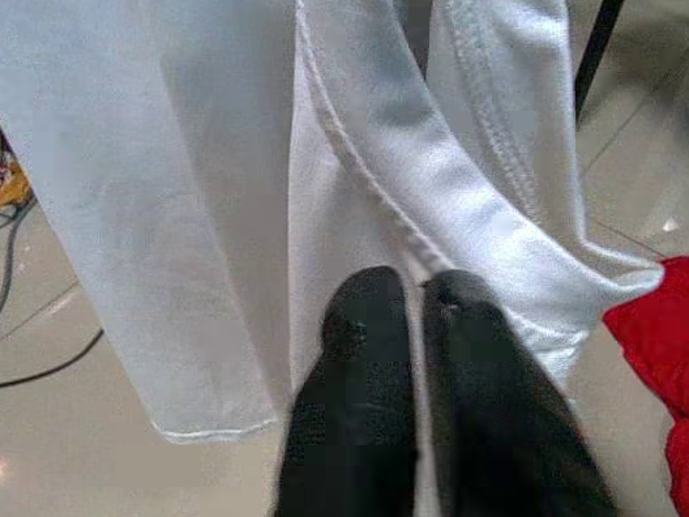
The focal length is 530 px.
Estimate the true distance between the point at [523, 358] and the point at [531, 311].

1.7 in.

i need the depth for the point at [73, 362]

32.5 in.

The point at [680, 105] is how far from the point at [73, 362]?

45.4 in.

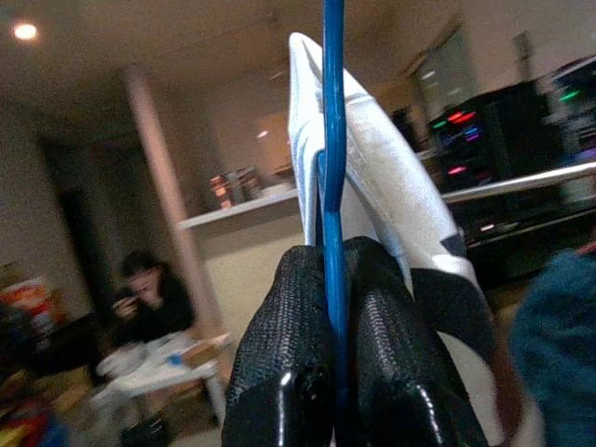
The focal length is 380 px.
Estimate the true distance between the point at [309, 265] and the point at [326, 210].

0.5 in.

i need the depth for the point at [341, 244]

3.0 in.

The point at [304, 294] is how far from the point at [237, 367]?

0.7 in.

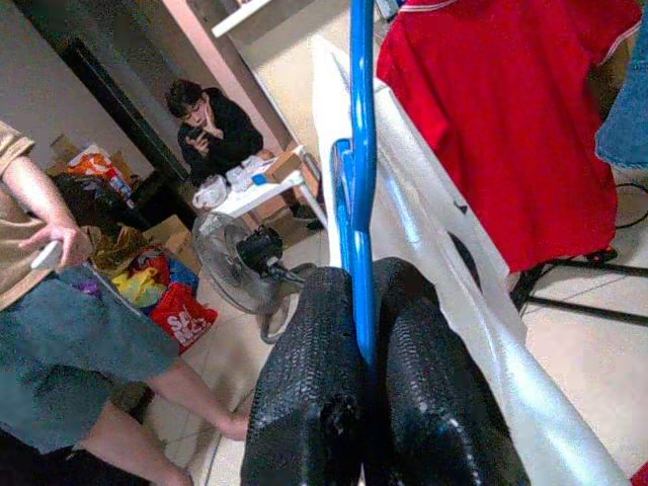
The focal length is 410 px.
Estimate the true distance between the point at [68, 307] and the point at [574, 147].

44.9 in.

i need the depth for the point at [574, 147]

33.4 in.

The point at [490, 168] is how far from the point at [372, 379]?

34.9 in.

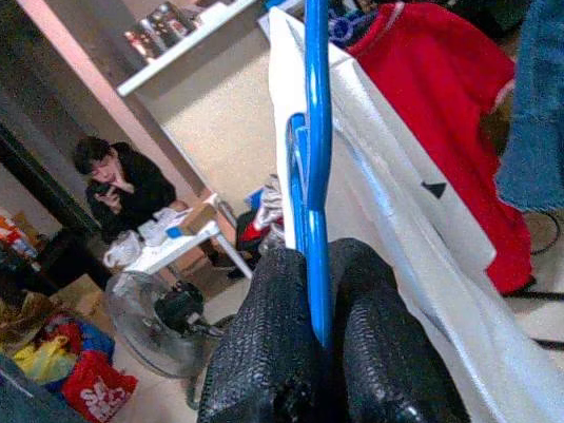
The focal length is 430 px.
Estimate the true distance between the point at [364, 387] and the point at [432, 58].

35.3 in.

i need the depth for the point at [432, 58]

33.2 in.

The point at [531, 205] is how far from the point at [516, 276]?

17.7 in.

